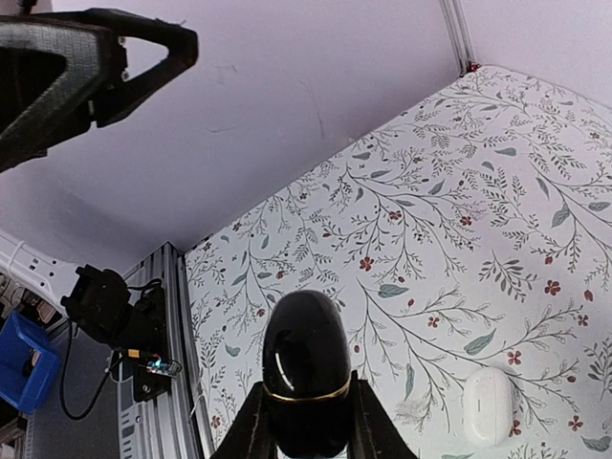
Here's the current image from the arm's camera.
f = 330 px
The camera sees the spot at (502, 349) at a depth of 9.4 inches.
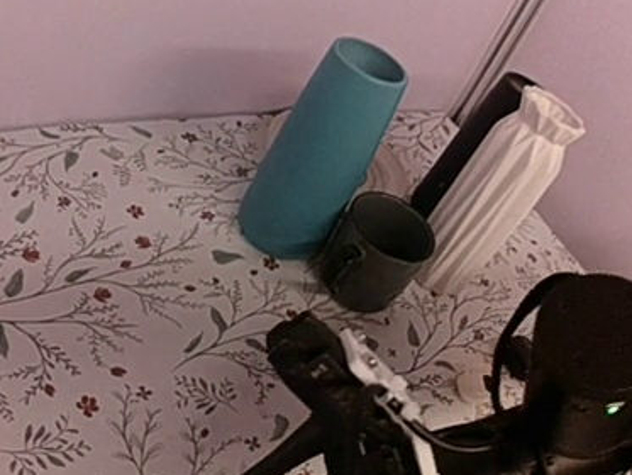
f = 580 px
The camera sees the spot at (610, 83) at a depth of 30.6 inches.
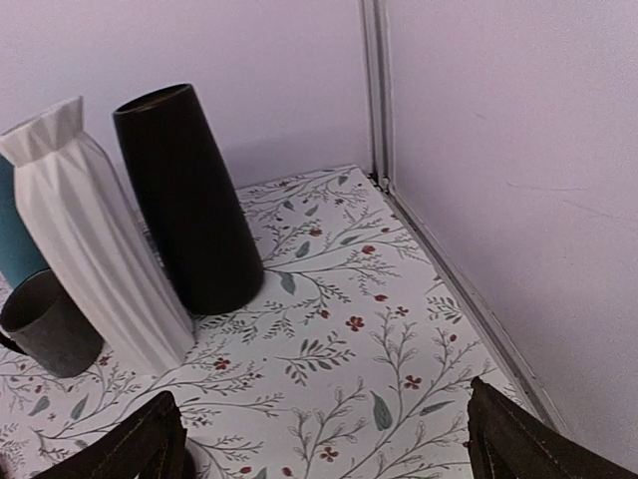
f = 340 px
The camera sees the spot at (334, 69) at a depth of 18.5 inches.
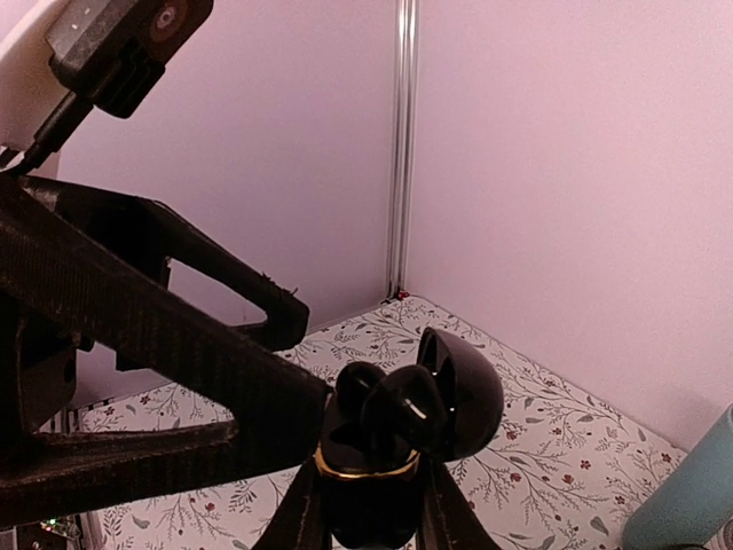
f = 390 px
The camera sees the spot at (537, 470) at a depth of 17.2 inches.
